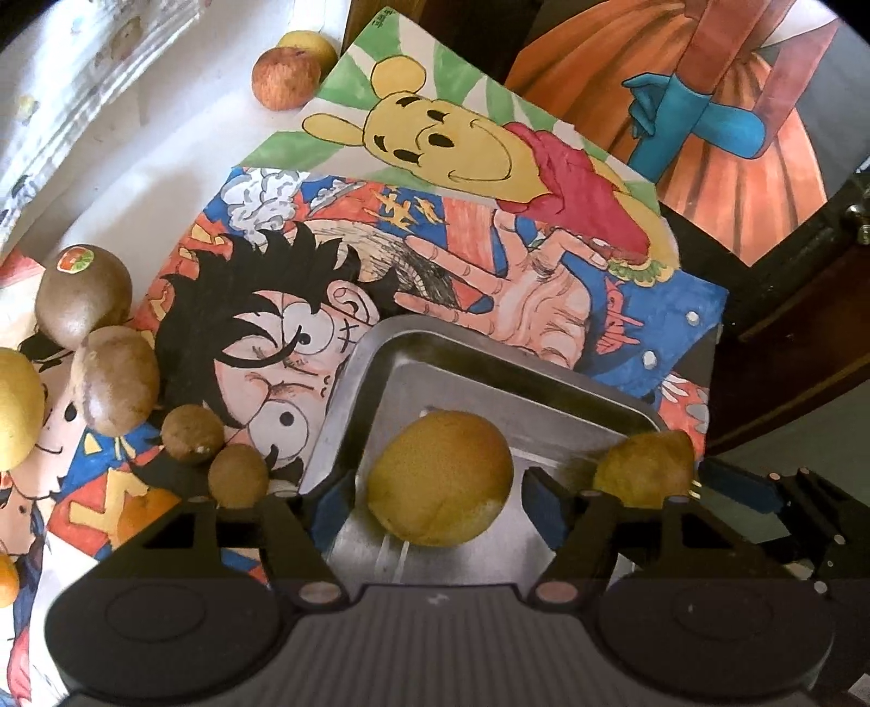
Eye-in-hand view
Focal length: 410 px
- If the yellow fruit at (439, 484) were nudged slightly to the right in the image, would the gap between it and the brown kiwi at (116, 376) in the photo shrink?
- No
- Two claims: the yellow fruit at (439, 484) is to the left of the brown kiwi, or the yellow fruit at (439, 484) is to the right of the brown kiwi, from the camera's view. Which direction appears in the false claim: left or right?
- Left
